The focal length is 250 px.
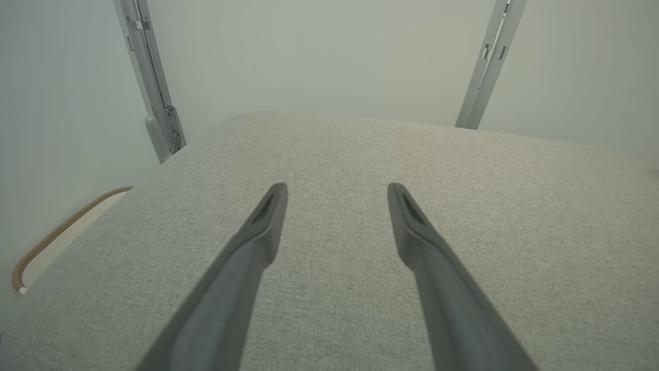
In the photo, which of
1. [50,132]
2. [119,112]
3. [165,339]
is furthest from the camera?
[119,112]

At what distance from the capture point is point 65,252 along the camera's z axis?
0.235 metres

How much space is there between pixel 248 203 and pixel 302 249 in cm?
8.5

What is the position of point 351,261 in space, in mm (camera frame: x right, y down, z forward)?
(20, 75, 224)

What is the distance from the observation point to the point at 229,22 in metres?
0.712

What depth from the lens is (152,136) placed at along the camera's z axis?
0.761 metres

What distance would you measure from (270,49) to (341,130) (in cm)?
46.4

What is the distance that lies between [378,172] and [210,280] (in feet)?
0.924

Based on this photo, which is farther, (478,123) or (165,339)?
(478,123)

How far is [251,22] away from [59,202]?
0.633 meters

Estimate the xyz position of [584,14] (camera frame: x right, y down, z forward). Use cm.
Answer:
(66.3, -42.4, 60.3)

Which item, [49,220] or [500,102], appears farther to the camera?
[500,102]

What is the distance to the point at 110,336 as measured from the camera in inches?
6.82

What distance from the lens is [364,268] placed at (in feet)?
0.723

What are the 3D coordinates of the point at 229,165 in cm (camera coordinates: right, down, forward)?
(-13.3, -1.7, 33.9)

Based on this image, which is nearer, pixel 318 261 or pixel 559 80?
pixel 318 261

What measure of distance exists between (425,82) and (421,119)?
11.4cm

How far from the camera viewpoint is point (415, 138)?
423 millimetres

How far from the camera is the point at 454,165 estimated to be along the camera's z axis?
35.1 cm

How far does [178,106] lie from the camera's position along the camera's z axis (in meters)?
0.872

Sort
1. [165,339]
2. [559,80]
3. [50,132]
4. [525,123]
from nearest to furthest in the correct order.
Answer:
[165,339], [50,132], [559,80], [525,123]

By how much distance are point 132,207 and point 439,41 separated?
2.559ft

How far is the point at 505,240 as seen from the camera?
246 millimetres
